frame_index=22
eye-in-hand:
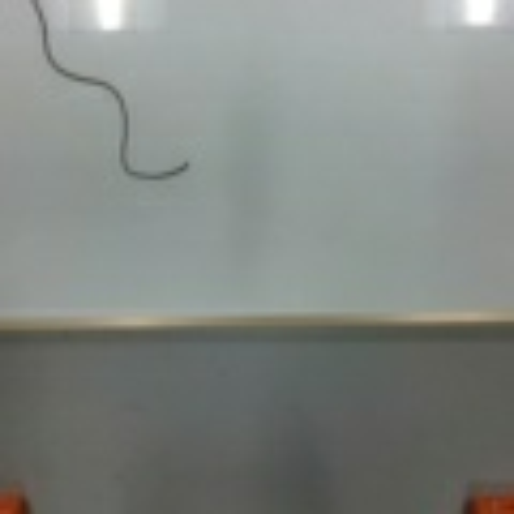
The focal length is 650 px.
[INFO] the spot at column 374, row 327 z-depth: 33 cm.
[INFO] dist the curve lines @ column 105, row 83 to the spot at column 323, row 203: 11 cm.
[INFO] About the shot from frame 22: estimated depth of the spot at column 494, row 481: 36 cm.
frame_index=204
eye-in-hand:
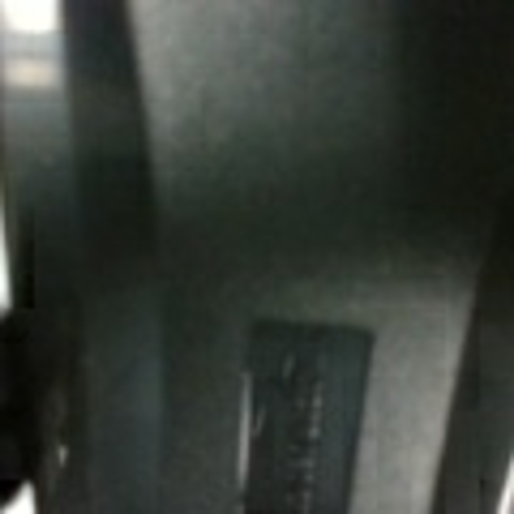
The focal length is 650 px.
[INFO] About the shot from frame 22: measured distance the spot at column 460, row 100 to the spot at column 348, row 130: 5 cm.
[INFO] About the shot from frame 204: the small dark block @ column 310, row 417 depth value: 6 cm.
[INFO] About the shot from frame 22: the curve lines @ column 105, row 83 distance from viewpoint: 29 cm.
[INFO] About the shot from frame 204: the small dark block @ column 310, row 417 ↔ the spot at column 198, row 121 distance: 3 cm.
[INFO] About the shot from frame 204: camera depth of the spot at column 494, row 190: 5 cm.
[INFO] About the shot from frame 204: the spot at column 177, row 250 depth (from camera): 5 cm.
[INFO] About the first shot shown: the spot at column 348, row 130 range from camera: 29 cm.
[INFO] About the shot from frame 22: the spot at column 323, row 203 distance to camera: 30 cm.
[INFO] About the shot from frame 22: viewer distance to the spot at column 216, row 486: 37 cm.
